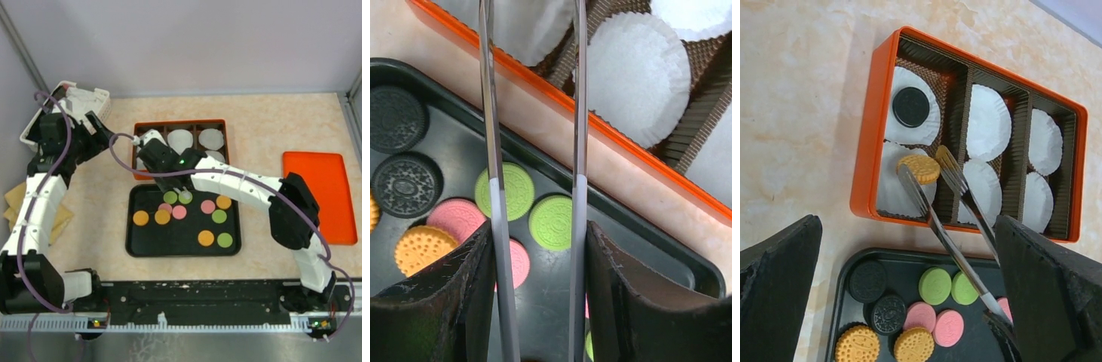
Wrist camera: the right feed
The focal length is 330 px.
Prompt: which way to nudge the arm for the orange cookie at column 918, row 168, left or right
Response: right

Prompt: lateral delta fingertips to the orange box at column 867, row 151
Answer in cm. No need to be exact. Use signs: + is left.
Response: 4

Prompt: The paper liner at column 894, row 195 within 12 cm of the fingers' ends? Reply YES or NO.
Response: NO

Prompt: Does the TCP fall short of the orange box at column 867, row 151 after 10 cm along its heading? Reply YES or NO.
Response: YES

